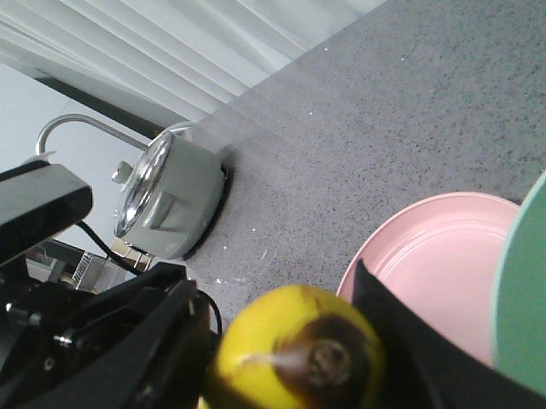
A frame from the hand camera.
For this image, determine the depth of point column 369, row 25.
A) 0.375 meters B) 1.098 meters C) 1.879 meters D) 0.641 meters

D) 0.641 meters

Which is nearest the camera out of point column 200, row 189 and point column 80, row 394?
A) point column 200, row 189 B) point column 80, row 394

B) point column 80, row 394

Tell me the distance from the viewpoint to point column 434, row 121.
A) 0.419 meters B) 0.212 meters C) 1.646 meters D) 0.831 meters

A) 0.419 meters

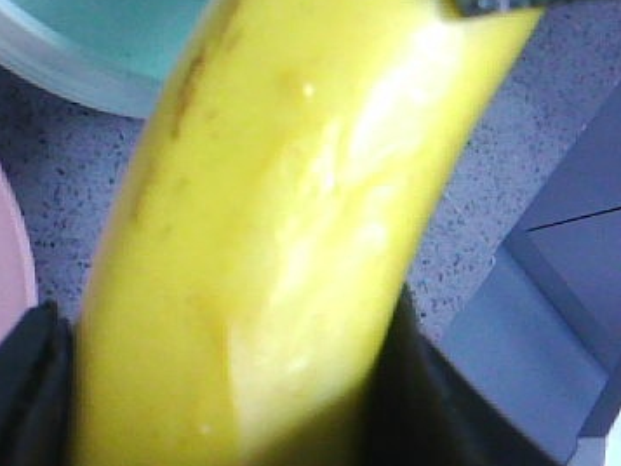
For this image, determine the depth of point column 594, row 206.
A) 2.343 meters B) 4.198 meters C) 1.308 meters

C) 1.308 meters

Which is nearest the camera out of point column 176, row 72 and point column 587, row 305?
A) point column 587, row 305 B) point column 176, row 72

B) point column 176, row 72

Tell me the distance from the viewpoint to point column 244, row 103.
A) 0.165 meters B) 0.274 meters C) 0.099 meters D) 0.060 meters

C) 0.099 meters

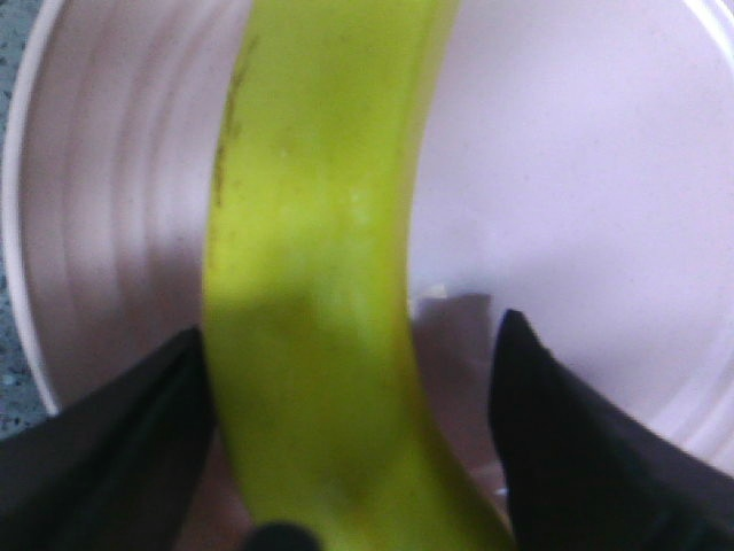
For this image, determine the depth of point column 20, row 413.
A) 0.053 meters B) 0.084 meters C) 0.033 meters D) 0.134 meters

D) 0.134 meters

Tell me the distance from the viewpoint to point column 560, row 165.
A) 0.080 meters B) 0.141 meters C) 0.251 meters D) 0.447 meters

B) 0.141 meters

